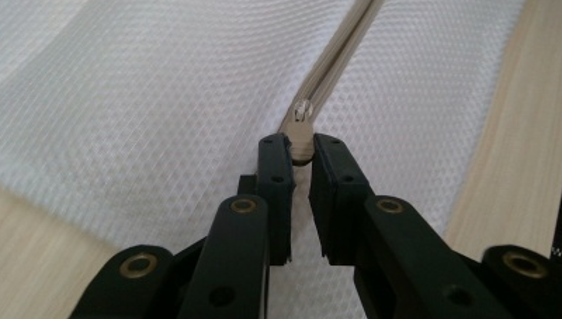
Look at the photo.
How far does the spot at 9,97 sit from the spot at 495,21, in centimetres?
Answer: I get 25.6cm.
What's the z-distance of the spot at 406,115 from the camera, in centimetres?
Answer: Somewhere near 15.6cm.
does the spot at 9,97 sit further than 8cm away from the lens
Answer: Yes
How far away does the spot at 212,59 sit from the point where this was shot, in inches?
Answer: The depth is 5.6in.
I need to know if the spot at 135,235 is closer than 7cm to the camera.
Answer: No
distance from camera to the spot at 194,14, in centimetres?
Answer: Estimated at 14.8cm.
